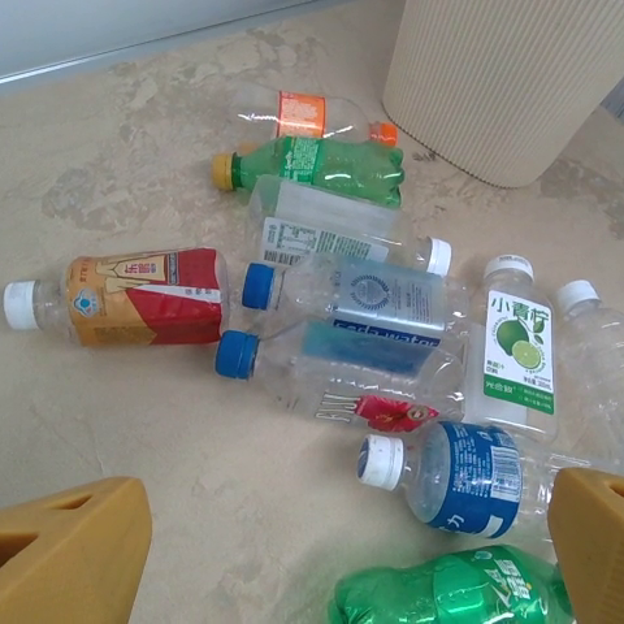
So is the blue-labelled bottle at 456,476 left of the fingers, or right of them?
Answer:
right
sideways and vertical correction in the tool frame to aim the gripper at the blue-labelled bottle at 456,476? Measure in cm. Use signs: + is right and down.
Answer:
[6.4, 13.8]
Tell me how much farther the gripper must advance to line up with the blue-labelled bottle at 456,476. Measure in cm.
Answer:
14.6
